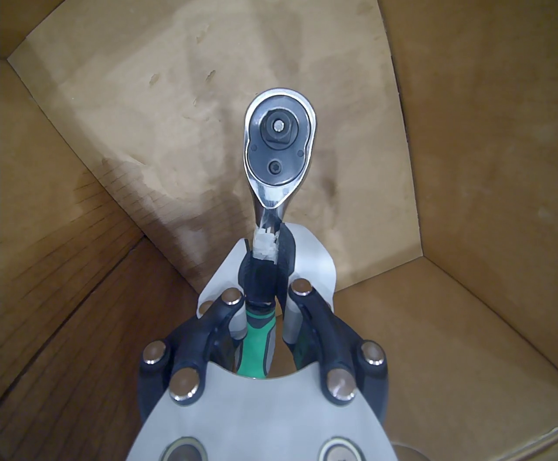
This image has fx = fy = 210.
Determine whether the point at (446,105) or the point at (268,87) is closer to the camera.
point at (446,105)
How far away does the ratchet wrench at (279,144) sit from the point where this was shot (inches)? Number only.
3.4
Camera-to-point at (401,312) range (inches)? Number only.
6.9
Does the point at (465,235) appear closer to the camera than the point at (217,306) in this picture?
no
How far is the point at (321,313) from where the picture was taken (inches)? Number only.
3.0
Find the distance between the point at (346,357) and the camera. Use inches. Number only.
2.5
